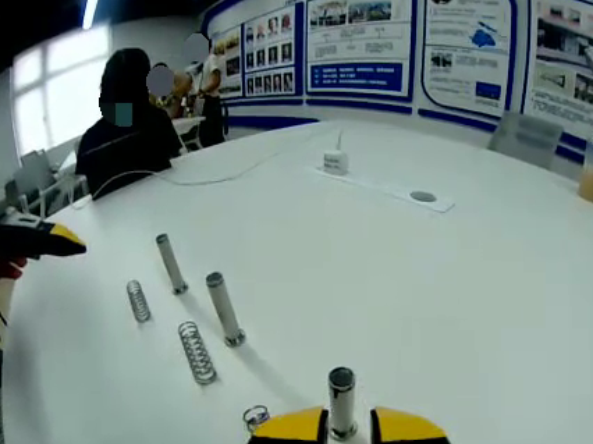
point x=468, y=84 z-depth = 63 inches
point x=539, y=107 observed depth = 50 inches
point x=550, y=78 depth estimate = 45 inches
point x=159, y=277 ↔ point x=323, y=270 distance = 7 inches
